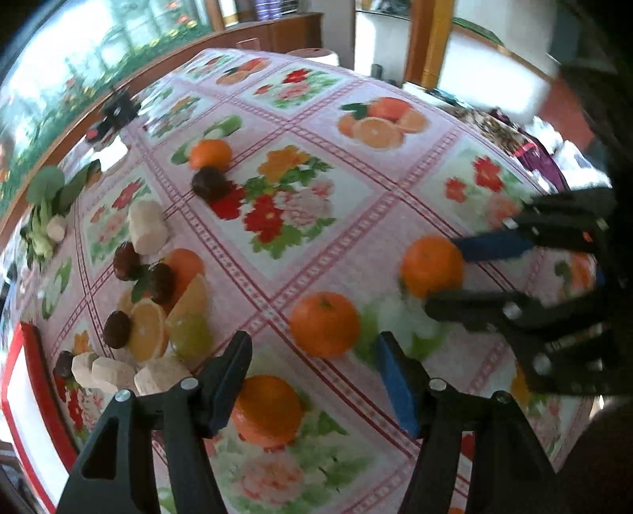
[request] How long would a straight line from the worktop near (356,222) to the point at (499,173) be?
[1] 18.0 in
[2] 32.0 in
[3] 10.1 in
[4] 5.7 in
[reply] 4
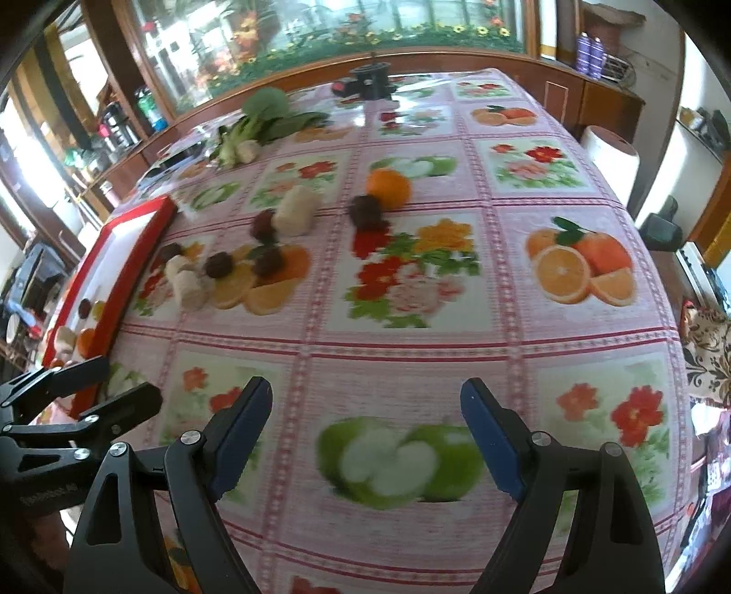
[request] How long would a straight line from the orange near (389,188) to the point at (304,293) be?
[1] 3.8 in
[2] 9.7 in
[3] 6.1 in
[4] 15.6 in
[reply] 1
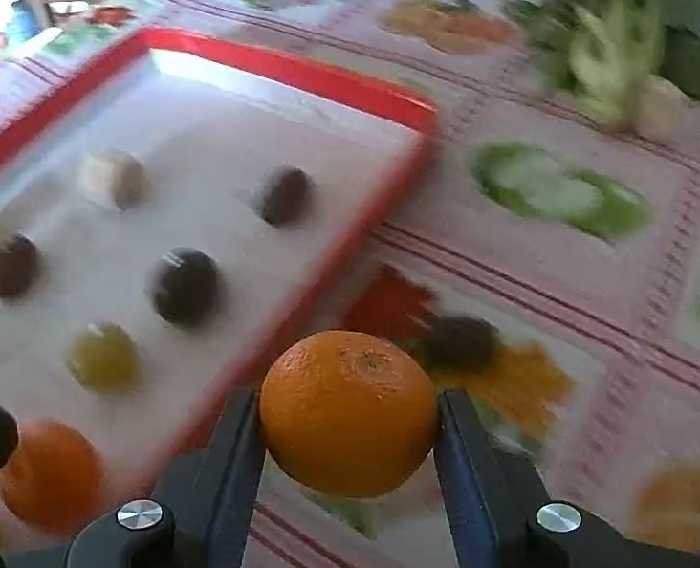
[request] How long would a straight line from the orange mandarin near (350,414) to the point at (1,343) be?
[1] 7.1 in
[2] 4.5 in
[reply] 1
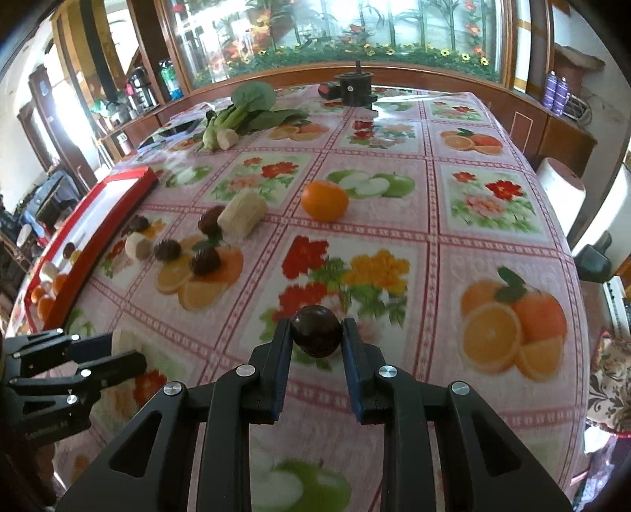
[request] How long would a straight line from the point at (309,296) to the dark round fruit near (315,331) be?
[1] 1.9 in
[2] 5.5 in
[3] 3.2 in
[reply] 1
